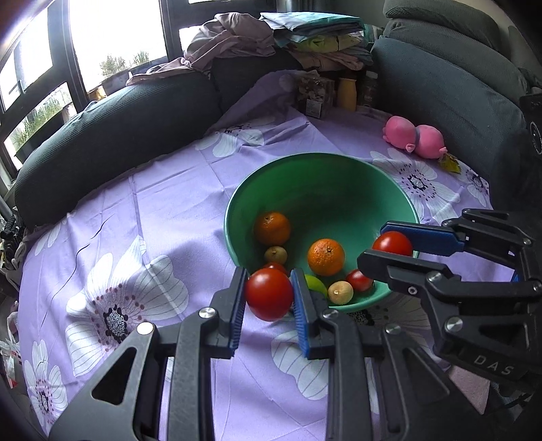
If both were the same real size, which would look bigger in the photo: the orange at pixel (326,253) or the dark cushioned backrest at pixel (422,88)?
the orange
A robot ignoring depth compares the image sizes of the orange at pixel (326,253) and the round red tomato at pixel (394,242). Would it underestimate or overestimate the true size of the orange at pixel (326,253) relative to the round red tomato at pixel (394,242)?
underestimate
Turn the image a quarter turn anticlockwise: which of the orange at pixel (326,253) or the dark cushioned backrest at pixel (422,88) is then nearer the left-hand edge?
the dark cushioned backrest
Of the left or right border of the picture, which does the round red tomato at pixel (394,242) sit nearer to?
right
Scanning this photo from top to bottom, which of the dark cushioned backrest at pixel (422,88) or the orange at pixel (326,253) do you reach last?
the orange
